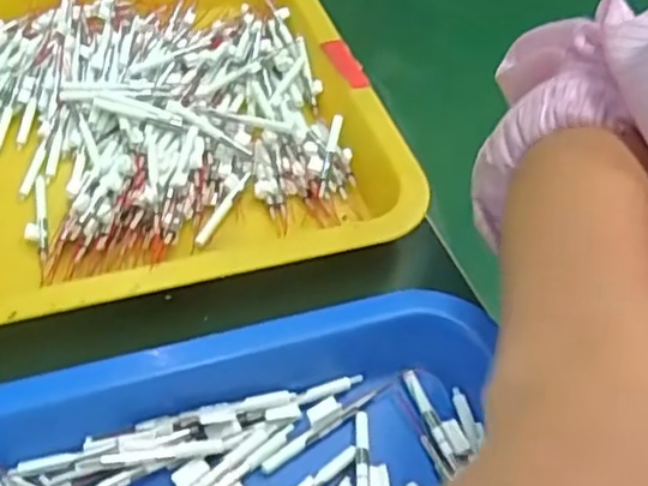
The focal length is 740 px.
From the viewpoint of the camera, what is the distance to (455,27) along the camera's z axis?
5.447 feet

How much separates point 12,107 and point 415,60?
1.363 m

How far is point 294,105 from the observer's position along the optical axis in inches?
17.11

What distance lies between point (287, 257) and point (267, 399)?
0.213ft

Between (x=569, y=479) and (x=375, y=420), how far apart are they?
17.3 centimetres

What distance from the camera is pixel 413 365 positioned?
0.335m

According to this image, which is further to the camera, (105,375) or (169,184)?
(169,184)

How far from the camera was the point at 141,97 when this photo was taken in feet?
1.307

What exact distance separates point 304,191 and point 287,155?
0.076ft

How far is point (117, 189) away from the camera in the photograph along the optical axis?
0.363 m

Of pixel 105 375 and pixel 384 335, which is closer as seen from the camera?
pixel 105 375

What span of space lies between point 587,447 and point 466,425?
0.520 ft

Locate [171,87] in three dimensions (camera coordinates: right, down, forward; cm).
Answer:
(-8.7, -8.8, 40.7)

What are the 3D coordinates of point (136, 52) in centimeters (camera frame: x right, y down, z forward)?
(-11.1, -11.3, 42.2)

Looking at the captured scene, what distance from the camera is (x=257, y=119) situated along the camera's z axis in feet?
1.324

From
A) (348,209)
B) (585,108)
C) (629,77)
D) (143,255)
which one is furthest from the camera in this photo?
(348,209)

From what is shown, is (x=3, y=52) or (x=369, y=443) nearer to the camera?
(x=369, y=443)

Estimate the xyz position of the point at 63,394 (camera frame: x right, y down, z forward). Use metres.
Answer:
(-0.104, 0.060, 0.287)

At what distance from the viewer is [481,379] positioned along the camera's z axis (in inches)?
12.64

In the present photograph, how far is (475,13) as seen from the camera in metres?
1.666

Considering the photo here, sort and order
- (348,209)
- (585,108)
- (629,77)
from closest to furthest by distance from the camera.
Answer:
(629,77) < (585,108) < (348,209)

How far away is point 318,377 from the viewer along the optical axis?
328 mm

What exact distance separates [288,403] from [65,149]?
0.192 meters
